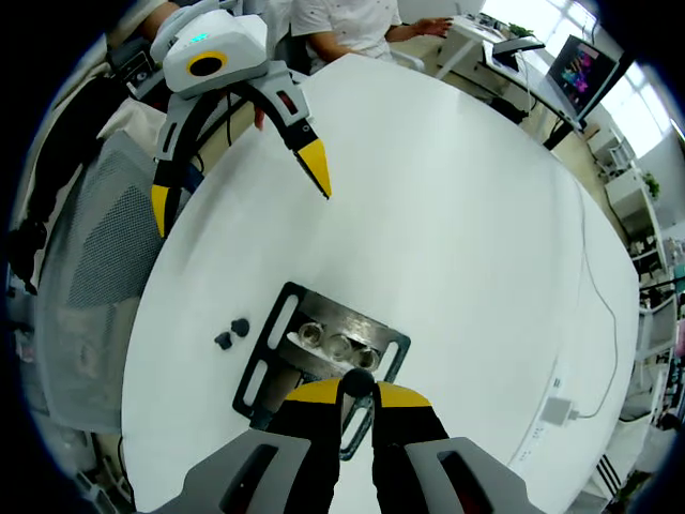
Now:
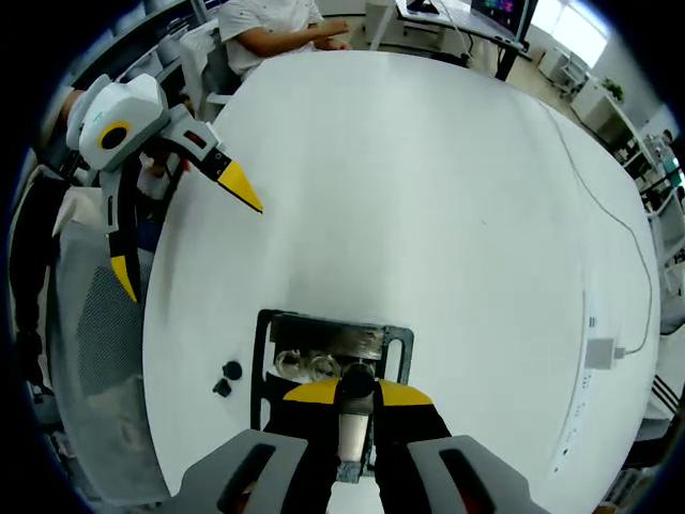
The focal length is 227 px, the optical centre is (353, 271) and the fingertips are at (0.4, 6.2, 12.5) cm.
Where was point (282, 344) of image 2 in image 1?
[305, 317]
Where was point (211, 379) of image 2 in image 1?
[215, 329]
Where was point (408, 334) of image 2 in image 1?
[406, 340]
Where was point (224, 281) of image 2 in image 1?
[258, 244]
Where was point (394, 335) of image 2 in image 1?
[394, 338]
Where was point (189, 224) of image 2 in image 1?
[240, 179]
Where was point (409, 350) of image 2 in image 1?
[403, 354]
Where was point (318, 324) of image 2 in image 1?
[339, 308]
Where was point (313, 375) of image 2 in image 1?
[327, 351]
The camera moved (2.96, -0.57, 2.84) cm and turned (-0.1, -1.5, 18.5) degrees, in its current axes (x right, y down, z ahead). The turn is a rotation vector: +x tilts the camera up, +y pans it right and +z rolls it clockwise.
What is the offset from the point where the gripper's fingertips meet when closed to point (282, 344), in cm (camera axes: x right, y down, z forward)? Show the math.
Same point in image 1: (305, 317)
Lens distortion: too large to triangulate
Depth ≈ 14.2 cm
Right of the camera ≈ -4.8 cm
Down from the camera ≈ 4.9 cm
Offset = (right, down, depth) - fingertips = (-4.8, 4.9, 14.2) - (0.4, 6.2, 12.5) = (-5.2, -1.3, 1.7) cm
Between the fingers? no
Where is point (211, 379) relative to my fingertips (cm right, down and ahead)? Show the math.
Same point in image 1: (215, 329)
Lens distortion: too large to triangulate
Depth ≈ 17.8 cm
Right of the camera ≈ -14.4 cm
Down from the camera ≈ 10.9 cm
Offset = (right, down, depth) - fingertips = (-14.4, 10.9, 17.8) - (0.4, 6.2, 12.5) = (-14.8, 4.7, 5.3) cm
Between the fingers? no
